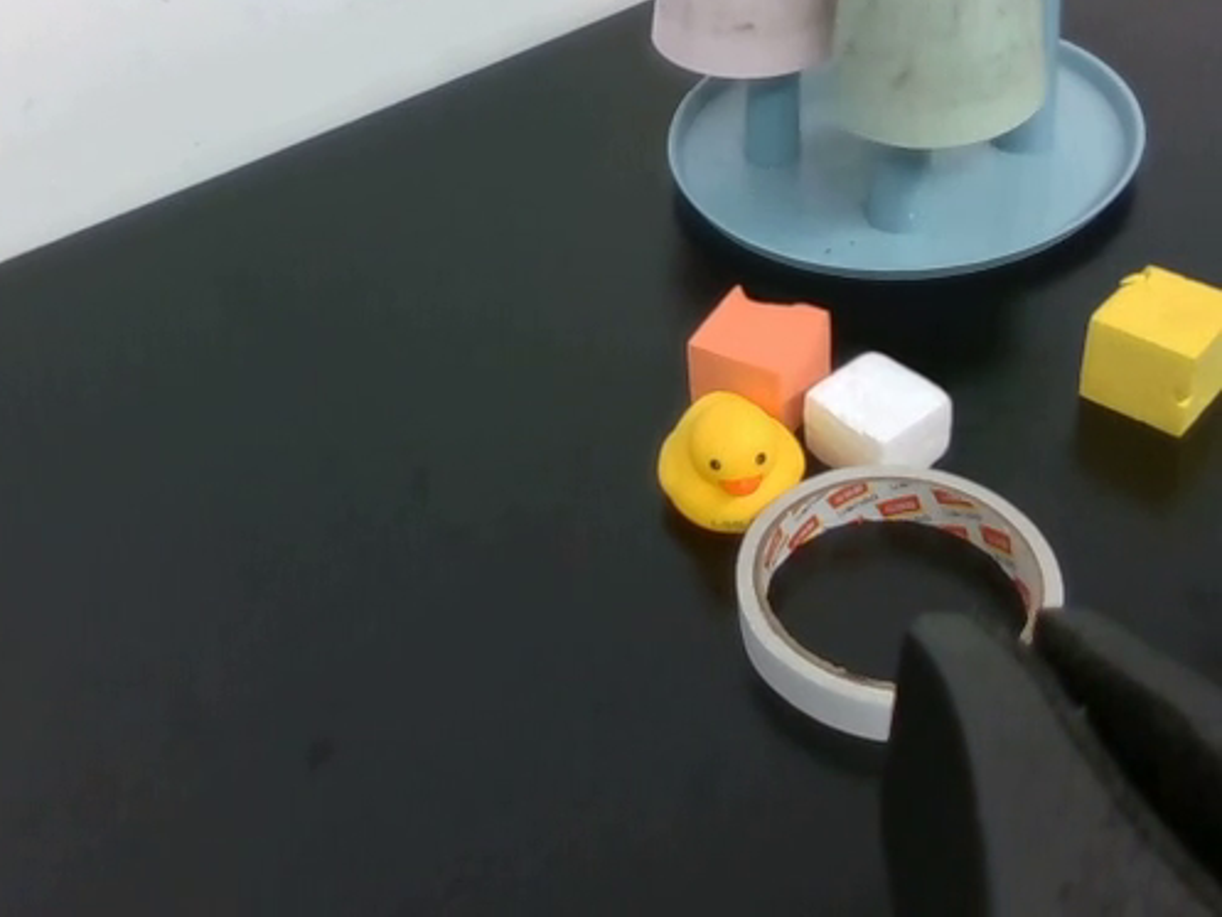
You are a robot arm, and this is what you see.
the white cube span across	1.9 in
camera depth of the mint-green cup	20.8 in
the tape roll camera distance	17.3 in
